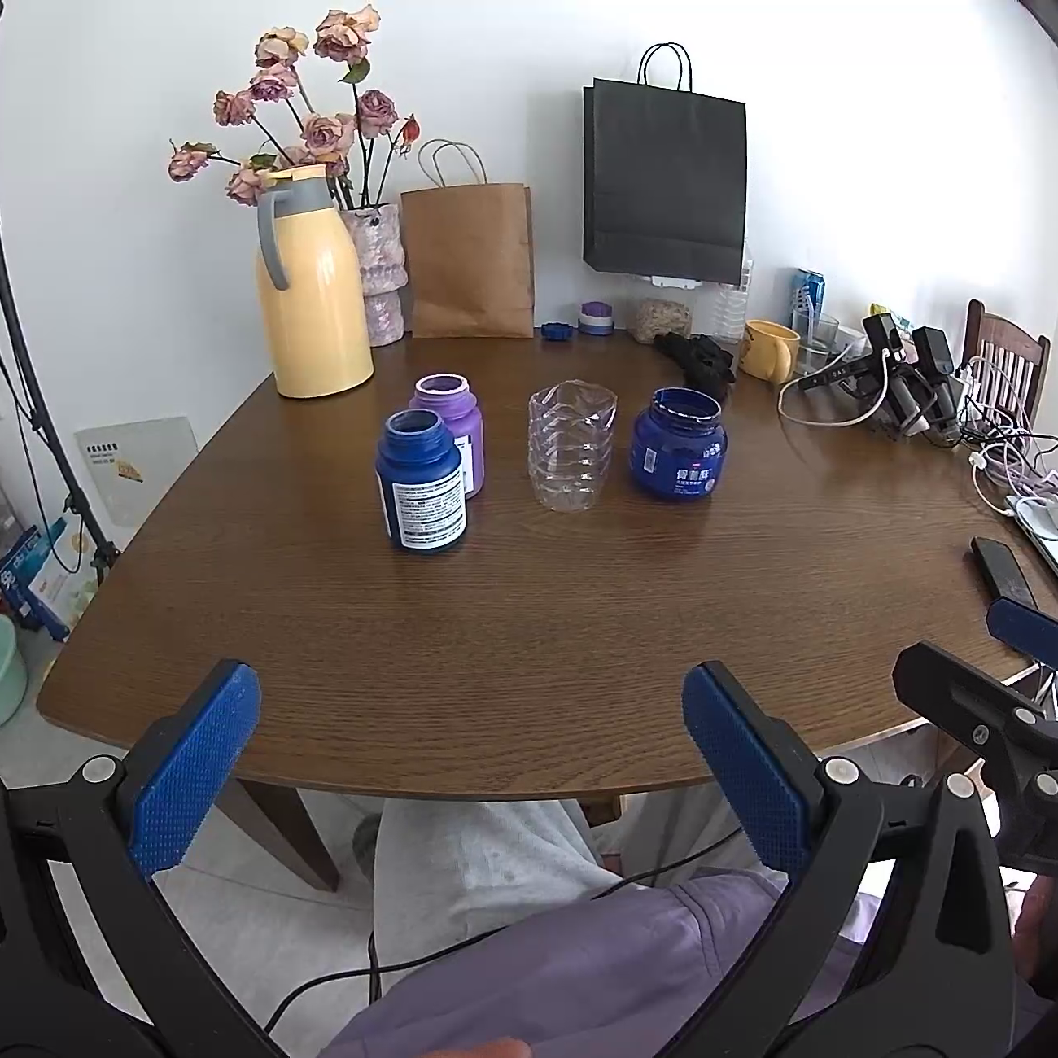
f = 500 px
Q: A box must be placed so both the purple bottle at [468, 422] and the wide blue jar are to its right in the image. Which one should it sit just beside, the wide blue jar or the purple bottle at [468, 422]?
A: the purple bottle
Q: If a sideways scanning beam hits the purple bottle at [468, 422] after the yellow mug, is it travelling toward the right or left?
A: left
Q: Suppose someone pokes the yellow mug so it slides right in the picture; does it go toward the centre or away from the centre of the frame?
A: away from the centre
Q: With the camera looking straight north, which compass direction, west or east, leads from the wide blue jar toward the flower vase?
A: west
Q: If the image were cropped to keep only x >= width / 2, would the yellow thermos be cut out?
A: yes
